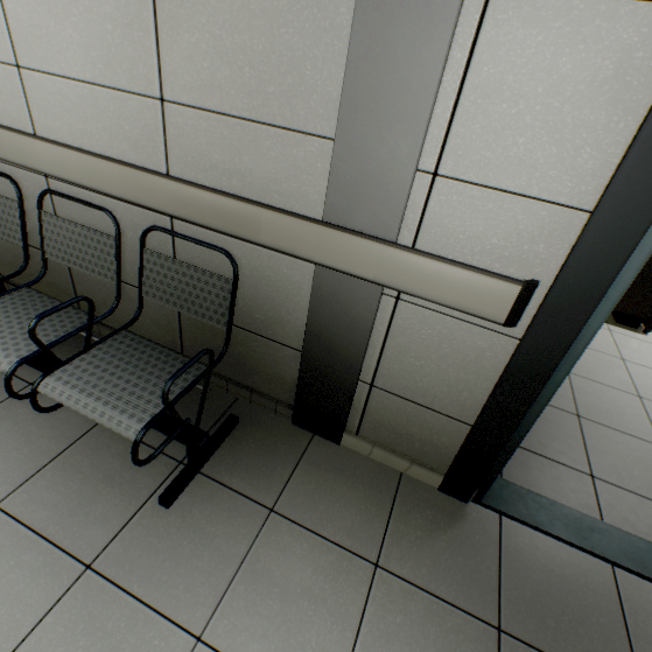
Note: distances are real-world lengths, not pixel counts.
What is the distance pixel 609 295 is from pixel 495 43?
0.84 m

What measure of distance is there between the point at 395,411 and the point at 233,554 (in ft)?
3.01

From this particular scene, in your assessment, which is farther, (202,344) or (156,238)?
(202,344)

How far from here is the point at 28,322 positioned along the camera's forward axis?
1770 mm

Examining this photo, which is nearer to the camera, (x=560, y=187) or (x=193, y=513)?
(x=560, y=187)

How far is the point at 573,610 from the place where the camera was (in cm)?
157

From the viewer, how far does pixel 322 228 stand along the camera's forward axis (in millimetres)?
1420

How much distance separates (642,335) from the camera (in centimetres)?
361

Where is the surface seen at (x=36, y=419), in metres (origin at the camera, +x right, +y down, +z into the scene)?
(-1.45, 0.46, 1.89)

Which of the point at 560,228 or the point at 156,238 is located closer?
the point at 560,228

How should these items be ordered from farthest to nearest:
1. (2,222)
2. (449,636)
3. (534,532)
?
1. (2,222)
2. (534,532)
3. (449,636)

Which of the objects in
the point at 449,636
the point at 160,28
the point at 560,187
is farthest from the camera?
the point at 449,636

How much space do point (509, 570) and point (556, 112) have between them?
5.85 ft

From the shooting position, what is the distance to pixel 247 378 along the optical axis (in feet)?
6.94

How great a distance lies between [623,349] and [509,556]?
2595 mm

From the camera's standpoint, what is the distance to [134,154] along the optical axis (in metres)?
1.65

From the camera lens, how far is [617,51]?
92cm

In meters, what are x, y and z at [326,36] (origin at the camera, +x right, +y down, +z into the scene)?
(0.00, -0.91, 1.15)

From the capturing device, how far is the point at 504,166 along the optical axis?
1.14m

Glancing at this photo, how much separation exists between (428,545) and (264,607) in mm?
741

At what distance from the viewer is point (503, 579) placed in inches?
64.1

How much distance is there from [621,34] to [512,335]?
0.91m

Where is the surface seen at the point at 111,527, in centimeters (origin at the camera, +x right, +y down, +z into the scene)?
(-87, 82, 155)
